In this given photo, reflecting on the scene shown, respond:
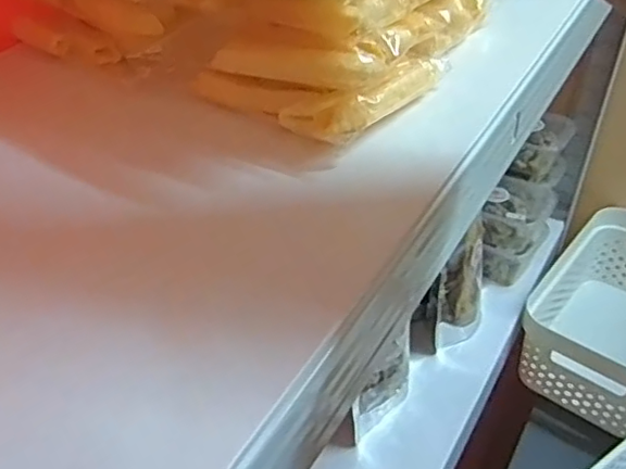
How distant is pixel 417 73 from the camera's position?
0.995ft

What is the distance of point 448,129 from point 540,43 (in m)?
0.111

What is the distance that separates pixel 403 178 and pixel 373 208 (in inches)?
0.87

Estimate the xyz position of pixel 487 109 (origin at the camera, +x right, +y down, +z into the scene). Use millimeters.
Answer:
(84, -62, 312)

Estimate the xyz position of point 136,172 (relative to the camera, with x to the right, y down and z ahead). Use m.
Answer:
(-0.082, -0.029, 0.278)

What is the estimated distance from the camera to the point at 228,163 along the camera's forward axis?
0.277m

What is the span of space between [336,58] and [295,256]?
0.300ft

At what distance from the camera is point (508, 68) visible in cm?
35.1

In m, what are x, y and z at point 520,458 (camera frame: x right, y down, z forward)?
(0.224, 0.246, 0.702)

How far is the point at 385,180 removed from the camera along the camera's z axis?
266 millimetres

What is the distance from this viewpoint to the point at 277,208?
25.9 cm

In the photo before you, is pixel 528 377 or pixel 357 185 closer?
pixel 357 185

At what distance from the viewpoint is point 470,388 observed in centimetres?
65.9

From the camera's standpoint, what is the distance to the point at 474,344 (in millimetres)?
713

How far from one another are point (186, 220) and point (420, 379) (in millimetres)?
474

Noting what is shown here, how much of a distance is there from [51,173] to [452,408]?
49.3 cm

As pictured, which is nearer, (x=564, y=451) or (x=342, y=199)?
(x=342, y=199)

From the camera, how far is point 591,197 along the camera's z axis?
85.5 cm

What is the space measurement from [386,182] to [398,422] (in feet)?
1.409

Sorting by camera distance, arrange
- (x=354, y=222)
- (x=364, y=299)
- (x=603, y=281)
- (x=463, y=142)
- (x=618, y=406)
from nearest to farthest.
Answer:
(x=364, y=299) < (x=354, y=222) < (x=463, y=142) < (x=618, y=406) < (x=603, y=281)

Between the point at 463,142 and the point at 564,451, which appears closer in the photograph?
the point at 463,142

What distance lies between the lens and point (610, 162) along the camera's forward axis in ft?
2.655

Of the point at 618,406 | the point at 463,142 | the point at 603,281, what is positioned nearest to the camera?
the point at 463,142
